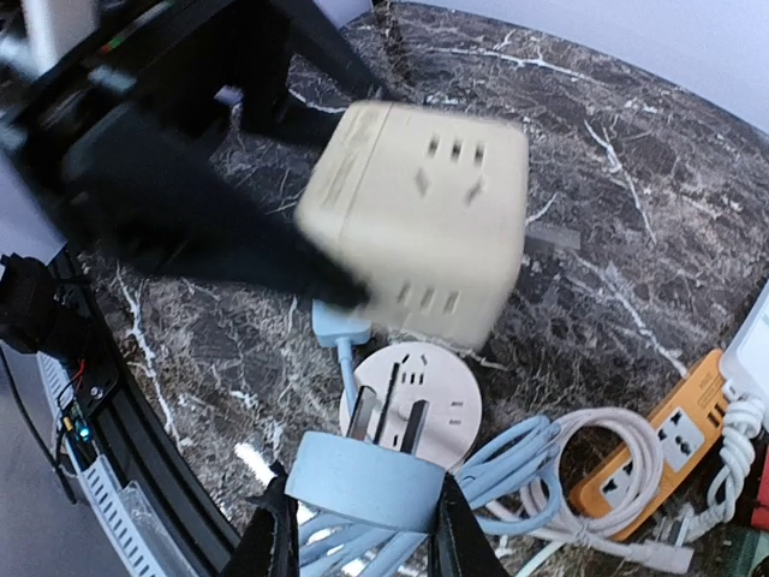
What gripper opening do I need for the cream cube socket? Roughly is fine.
Approximately 0.06 m.

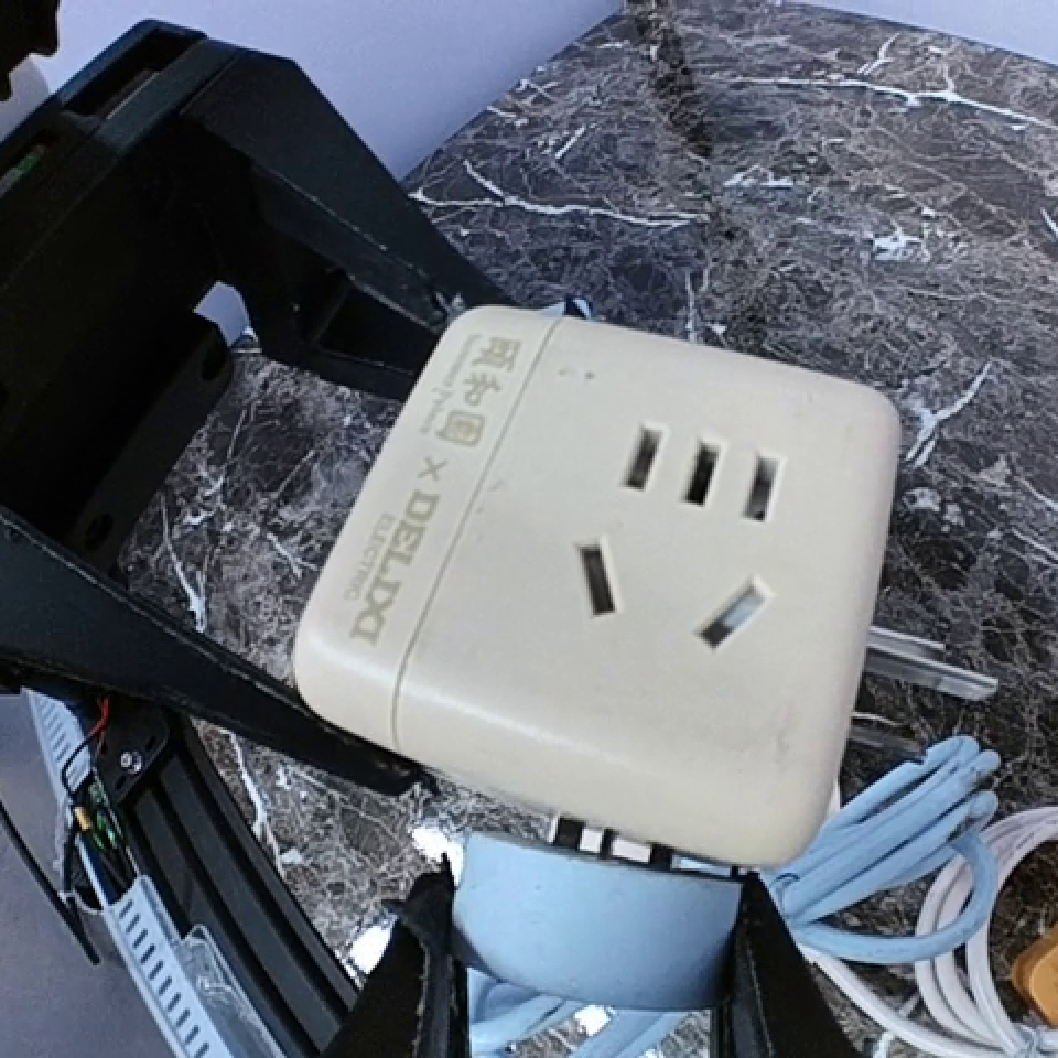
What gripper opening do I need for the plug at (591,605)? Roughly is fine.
Approximately 0.05 m.

